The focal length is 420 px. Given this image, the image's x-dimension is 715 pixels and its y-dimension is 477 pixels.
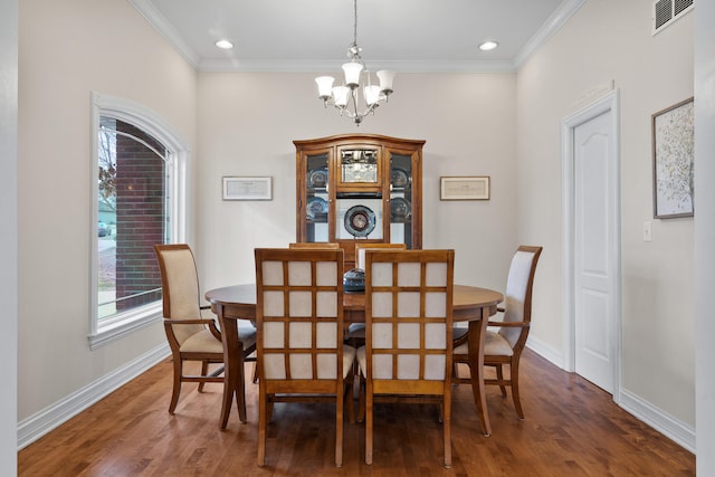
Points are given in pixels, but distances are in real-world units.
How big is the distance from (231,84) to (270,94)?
42 centimetres

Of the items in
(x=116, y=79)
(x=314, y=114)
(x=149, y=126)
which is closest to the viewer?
(x=116, y=79)

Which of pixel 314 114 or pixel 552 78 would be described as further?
pixel 314 114

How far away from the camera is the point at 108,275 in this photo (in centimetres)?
304

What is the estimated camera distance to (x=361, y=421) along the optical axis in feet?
7.61

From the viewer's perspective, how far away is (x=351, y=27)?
11.7ft

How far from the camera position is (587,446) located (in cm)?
208

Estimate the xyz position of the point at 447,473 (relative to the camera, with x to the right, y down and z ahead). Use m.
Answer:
(0.39, 1.01, 1.82)

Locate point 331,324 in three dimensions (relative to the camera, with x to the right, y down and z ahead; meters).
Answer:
(-0.12, 0.38, 1.86)

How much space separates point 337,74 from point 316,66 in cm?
23

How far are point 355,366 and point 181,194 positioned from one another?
2692mm

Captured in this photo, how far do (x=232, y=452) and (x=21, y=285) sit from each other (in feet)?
4.38

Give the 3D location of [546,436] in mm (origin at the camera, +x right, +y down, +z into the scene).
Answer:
(978, 1021, 2180)

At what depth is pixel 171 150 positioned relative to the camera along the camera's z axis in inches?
157

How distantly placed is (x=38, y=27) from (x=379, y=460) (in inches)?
109

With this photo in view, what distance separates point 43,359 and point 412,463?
6.48ft

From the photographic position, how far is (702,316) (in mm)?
1220

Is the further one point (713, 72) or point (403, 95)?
point (403, 95)

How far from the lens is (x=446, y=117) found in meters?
4.39

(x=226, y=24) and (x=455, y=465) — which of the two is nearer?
(x=455, y=465)

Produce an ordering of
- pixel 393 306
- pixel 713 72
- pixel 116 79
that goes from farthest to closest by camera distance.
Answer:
pixel 116 79 > pixel 393 306 > pixel 713 72

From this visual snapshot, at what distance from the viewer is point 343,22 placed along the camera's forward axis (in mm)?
3490

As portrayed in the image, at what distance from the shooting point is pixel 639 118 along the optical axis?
2.46 meters
